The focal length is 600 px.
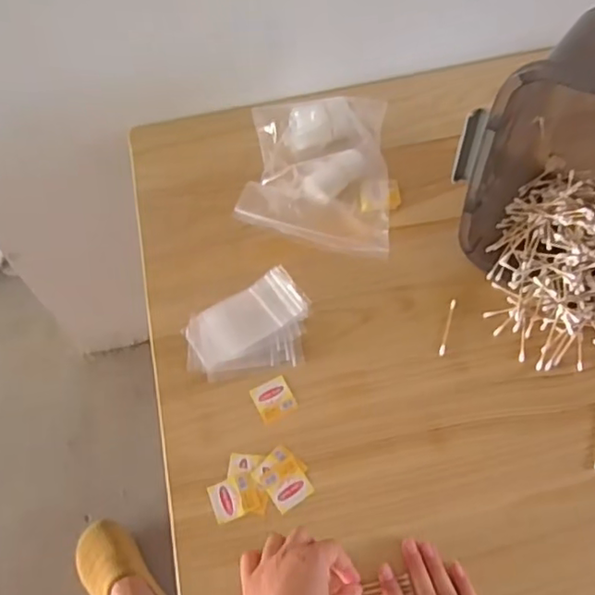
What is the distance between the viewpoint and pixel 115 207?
1.009 metres

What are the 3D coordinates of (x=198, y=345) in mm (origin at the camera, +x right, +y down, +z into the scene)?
(-107, 53, 660)

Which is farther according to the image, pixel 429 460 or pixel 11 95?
pixel 11 95

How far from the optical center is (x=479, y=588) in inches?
19.88

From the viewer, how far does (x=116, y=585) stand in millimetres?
919

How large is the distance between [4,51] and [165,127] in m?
0.226

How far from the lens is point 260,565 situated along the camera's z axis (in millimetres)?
493

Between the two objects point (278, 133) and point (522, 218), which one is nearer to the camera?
point (522, 218)

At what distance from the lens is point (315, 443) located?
596 millimetres

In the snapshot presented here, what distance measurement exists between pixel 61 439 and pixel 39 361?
0.177 meters

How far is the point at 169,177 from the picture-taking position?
791 millimetres

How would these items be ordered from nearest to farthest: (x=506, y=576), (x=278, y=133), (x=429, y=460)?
(x=506, y=576) < (x=429, y=460) < (x=278, y=133)

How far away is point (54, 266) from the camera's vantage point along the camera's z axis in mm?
1015

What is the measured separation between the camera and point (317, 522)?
55.4cm

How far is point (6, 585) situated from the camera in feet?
3.459

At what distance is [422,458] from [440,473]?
2.1 cm

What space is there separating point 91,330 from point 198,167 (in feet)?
1.441

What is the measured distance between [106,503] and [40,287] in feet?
1.365

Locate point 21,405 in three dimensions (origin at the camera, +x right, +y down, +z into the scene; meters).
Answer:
(-0.545, 0.216, 1.209)

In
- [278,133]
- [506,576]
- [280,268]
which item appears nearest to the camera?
[506,576]

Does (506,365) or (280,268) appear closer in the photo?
(506,365)

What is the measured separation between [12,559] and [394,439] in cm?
84.7

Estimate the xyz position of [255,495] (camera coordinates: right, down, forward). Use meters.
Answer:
(-0.039, 0.192, 0.573)
